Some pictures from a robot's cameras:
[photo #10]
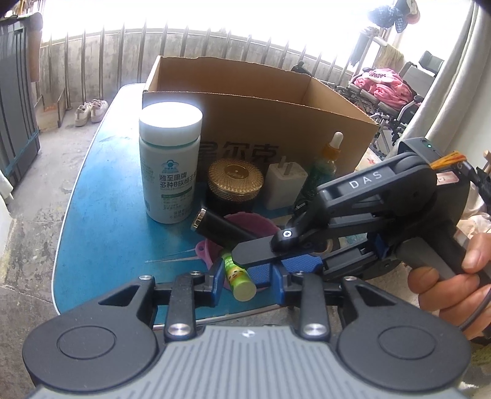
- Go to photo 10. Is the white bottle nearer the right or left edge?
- Left.
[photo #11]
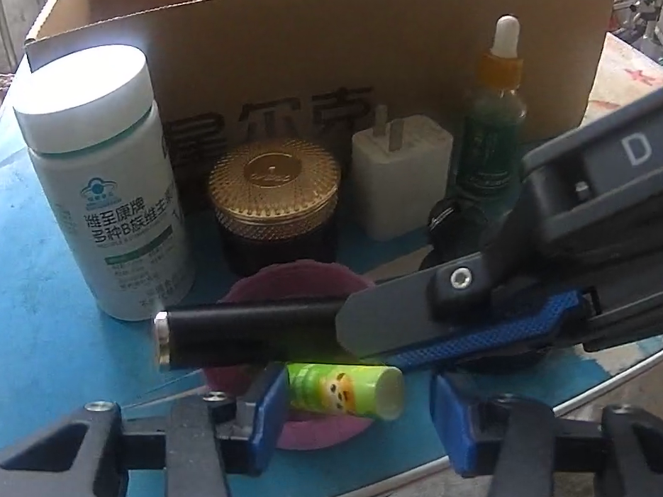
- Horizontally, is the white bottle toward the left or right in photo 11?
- Left.
